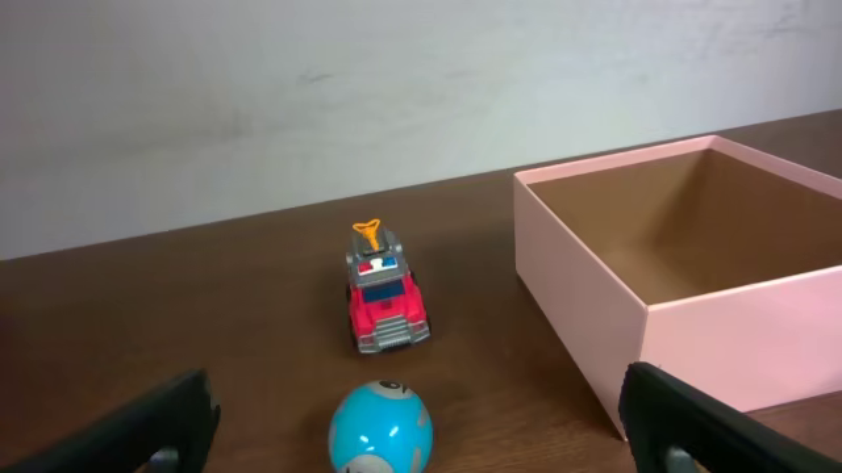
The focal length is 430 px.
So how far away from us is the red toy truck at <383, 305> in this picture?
33.3 cm.
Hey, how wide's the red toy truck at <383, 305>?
5.2 cm.
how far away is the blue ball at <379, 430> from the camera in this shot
22.6 cm.
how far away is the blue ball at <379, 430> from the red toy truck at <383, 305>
11.8 cm.
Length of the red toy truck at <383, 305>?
10.9 cm.
